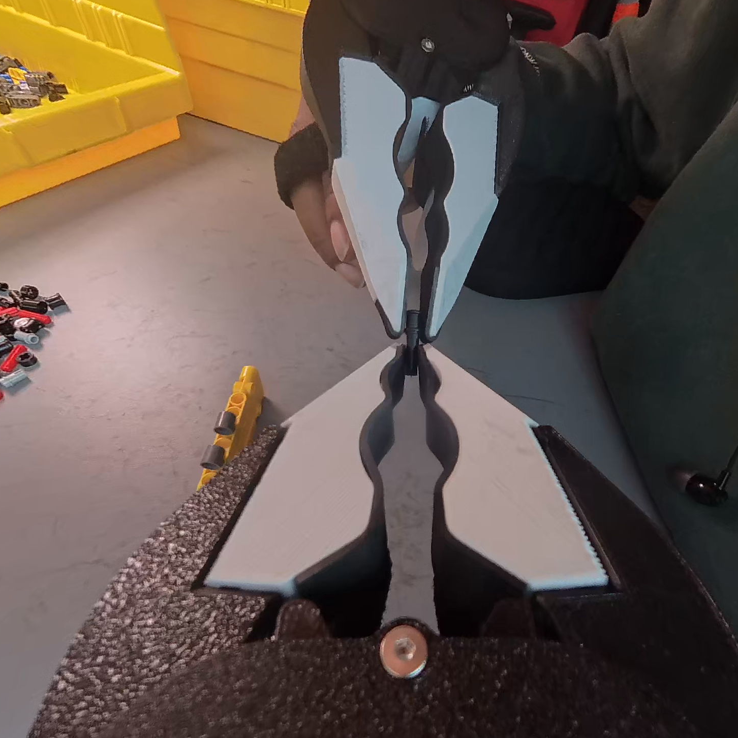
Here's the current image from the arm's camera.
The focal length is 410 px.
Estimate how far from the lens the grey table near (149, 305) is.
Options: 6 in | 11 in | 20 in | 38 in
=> 11 in
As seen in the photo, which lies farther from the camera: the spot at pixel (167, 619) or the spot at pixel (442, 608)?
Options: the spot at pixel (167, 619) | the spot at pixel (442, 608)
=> the spot at pixel (442, 608)
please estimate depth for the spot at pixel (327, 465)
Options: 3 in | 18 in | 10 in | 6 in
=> 3 in
